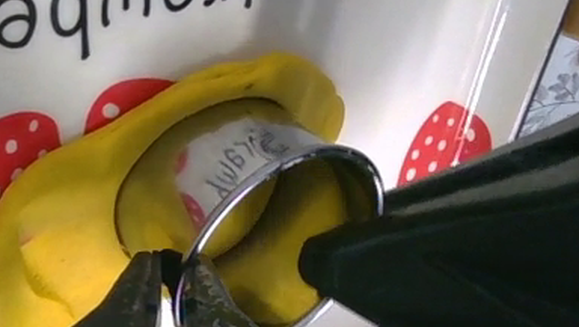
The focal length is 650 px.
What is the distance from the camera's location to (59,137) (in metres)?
0.135

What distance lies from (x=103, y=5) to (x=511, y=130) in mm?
215

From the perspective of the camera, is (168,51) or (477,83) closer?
(168,51)

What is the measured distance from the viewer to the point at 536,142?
15.5cm

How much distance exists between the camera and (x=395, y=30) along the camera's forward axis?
0.665 ft

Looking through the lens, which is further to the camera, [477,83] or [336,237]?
[477,83]

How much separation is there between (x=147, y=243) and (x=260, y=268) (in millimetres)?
40

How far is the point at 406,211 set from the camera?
0.157m

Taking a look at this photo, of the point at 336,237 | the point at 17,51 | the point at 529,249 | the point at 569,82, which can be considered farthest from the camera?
the point at 569,82

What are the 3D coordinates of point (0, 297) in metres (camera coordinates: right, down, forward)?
(-0.065, 0.031, 0.138)

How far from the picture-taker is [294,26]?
6.70 inches

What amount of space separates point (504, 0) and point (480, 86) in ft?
0.111

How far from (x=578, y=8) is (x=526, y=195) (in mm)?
148

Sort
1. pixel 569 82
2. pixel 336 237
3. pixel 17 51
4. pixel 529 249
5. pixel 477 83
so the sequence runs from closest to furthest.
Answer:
pixel 17 51 < pixel 529 249 < pixel 336 237 < pixel 477 83 < pixel 569 82

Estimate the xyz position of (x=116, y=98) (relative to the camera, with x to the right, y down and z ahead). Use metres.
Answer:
(-0.038, -0.014, 0.140)

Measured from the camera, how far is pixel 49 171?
13.4 cm

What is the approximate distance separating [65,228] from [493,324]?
9.8cm

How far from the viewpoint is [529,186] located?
0.137 m

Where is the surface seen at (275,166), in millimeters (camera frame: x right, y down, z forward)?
(-4, 1, 145)

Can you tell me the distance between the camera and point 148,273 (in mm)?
123

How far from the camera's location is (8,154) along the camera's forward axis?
127 mm

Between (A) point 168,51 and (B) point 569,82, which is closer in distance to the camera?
(A) point 168,51

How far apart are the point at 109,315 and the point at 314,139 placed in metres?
0.076
